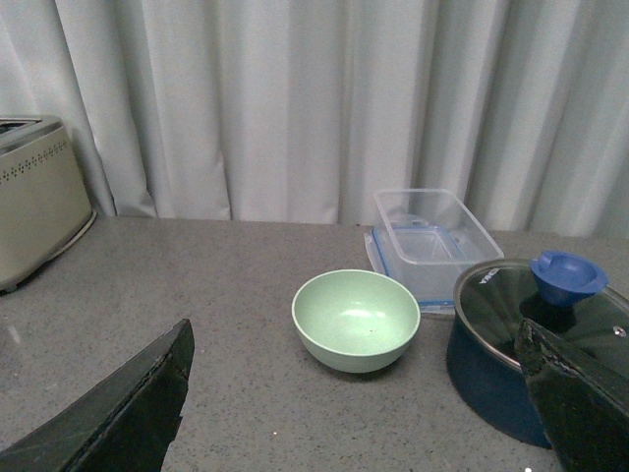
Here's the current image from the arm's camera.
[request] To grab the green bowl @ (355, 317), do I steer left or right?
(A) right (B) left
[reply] (A) right
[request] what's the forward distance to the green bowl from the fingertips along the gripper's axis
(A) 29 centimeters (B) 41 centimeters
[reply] (A) 29 centimeters
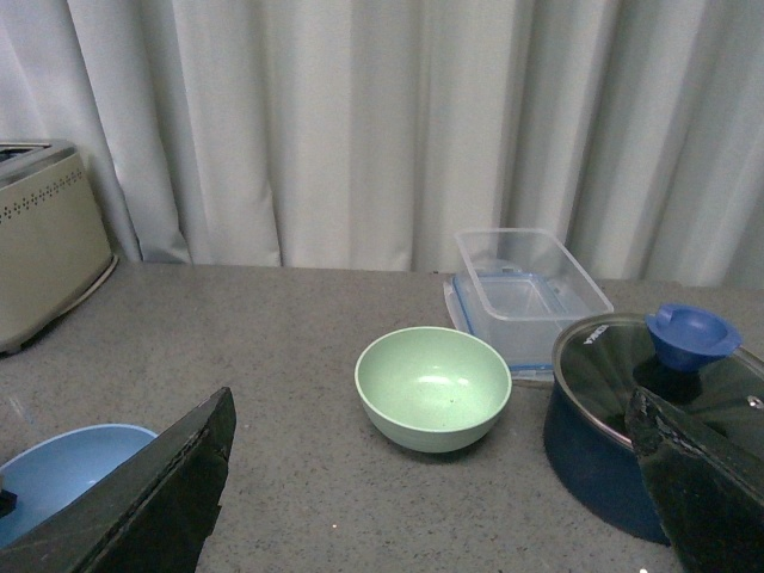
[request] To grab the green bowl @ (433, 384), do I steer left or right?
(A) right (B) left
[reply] (A) right
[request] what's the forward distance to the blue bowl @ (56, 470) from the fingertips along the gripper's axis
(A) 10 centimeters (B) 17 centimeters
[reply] (B) 17 centimeters
